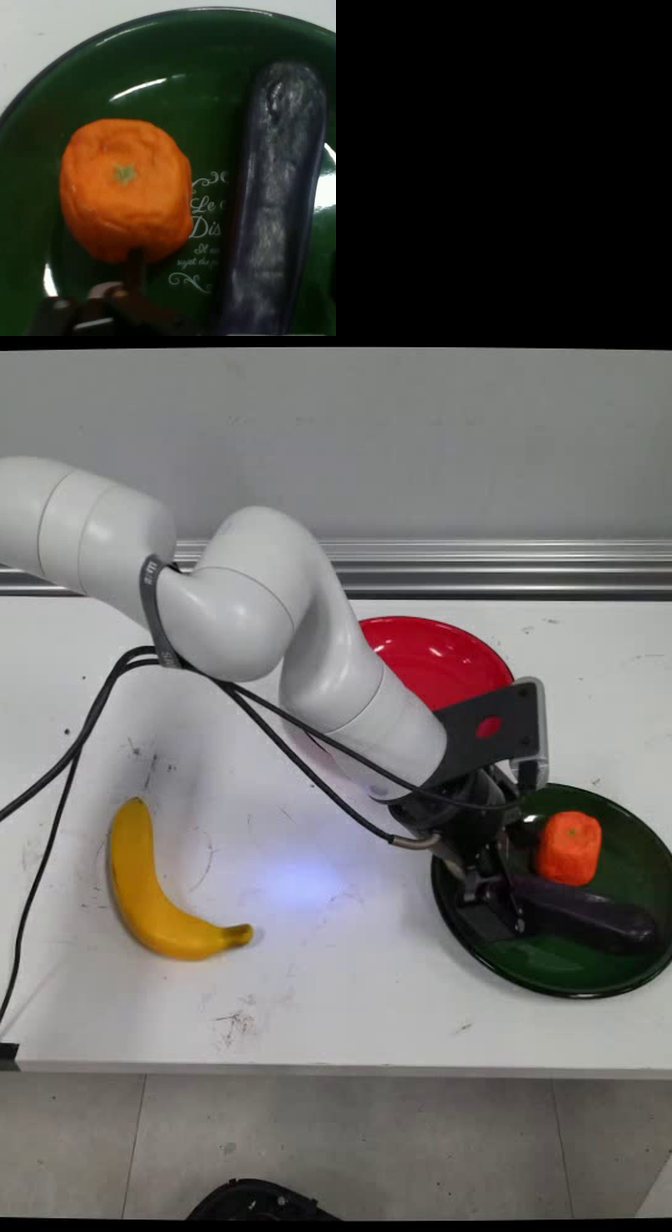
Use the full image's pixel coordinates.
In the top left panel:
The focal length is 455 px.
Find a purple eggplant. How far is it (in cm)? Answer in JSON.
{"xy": [275, 204], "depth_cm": 19.1}
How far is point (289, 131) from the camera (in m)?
0.202
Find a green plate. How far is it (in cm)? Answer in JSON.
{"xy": [4, 250], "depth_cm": 20.1}
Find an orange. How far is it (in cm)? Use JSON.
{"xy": [125, 189], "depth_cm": 18.6}
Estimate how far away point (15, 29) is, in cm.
27.0
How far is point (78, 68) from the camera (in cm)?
22.5
